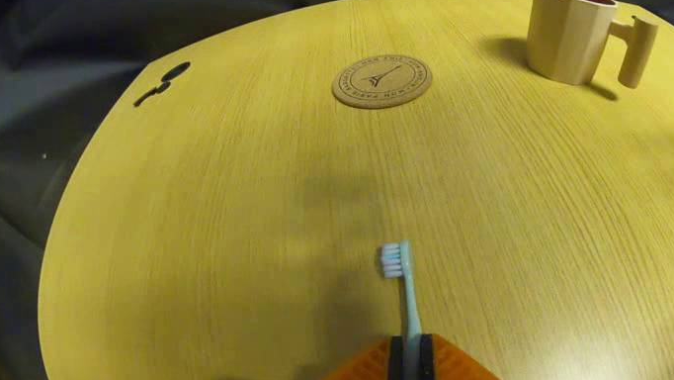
Q: Tell me how far into the scene the spot at pixel (x=543, y=194) sits, measured from the camera. Roughly is fine. Write numbers in words.
A: Sixteen centimetres.
Q: Which is farther away in this picture, the spot at pixel (x=552, y=69) or the spot at pixel (x=518, y=209)?
A: The spot at pixel (x=552, y=69).
Q: Tell me the distance from the viewpoint to the spot at pixel (x=189, y=205). Roughly is fine. Write numbers in words.
A: Twenty-four centimetres.
Q: what depth is the spot at pixel (x=355, y=327) at
Roughly is fine. Write numbers in words.
A: Fifteen centimetres.
